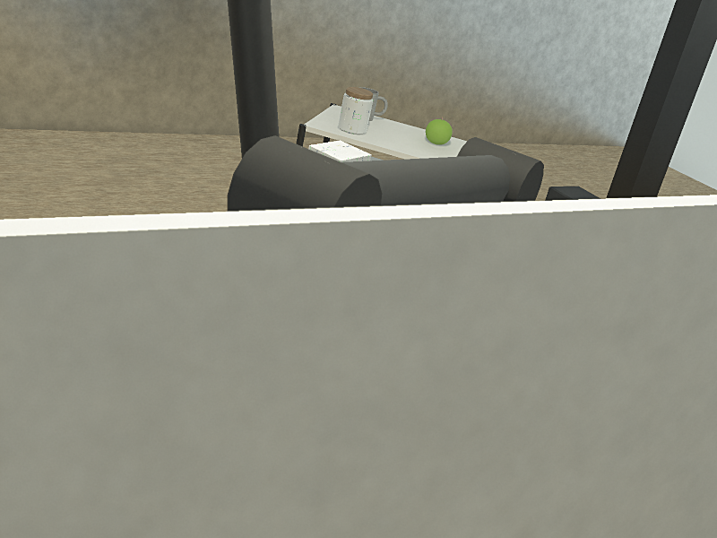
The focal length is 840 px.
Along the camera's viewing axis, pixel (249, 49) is 88.4cm out.
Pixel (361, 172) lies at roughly 63.4cm from the camera.
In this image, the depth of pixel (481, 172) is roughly 92.6cm.
